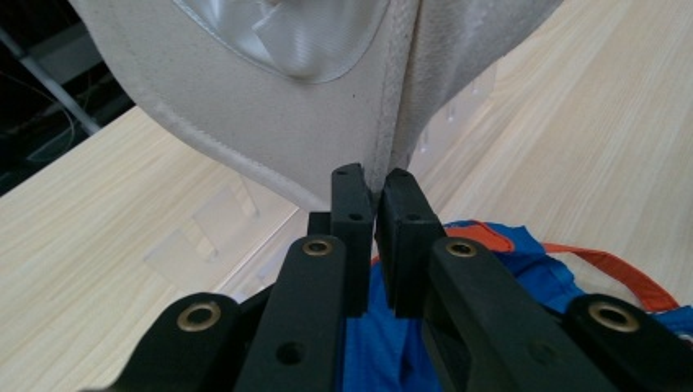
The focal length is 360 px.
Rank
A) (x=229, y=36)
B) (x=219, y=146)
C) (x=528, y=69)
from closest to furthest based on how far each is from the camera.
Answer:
1. (x=229, y=36)
2. (x=219, y=146)
3. (x=528, y=69)

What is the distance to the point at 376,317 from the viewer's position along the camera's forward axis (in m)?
0.183

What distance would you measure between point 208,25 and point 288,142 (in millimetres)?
65

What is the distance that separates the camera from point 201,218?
8.39 inches

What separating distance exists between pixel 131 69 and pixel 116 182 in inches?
8.62

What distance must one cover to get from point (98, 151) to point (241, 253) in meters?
0.246

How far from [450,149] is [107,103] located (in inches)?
70.74

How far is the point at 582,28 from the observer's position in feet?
1.209

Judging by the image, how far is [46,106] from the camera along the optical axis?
60.37 inches

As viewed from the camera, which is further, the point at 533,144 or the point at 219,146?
the point at 533,144

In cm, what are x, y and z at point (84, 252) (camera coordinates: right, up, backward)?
(-22.4, -4.8, -30.0)

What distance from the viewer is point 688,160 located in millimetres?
254

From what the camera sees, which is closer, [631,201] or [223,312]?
[223,312]

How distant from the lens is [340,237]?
0.083 metres

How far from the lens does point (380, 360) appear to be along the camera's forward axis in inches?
6.73

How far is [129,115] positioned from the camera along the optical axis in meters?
0.414

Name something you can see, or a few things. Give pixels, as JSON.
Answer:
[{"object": "blue cap", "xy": [504, 257]}]

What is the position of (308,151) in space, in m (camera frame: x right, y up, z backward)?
(-0.018, 0.021, -0.167)
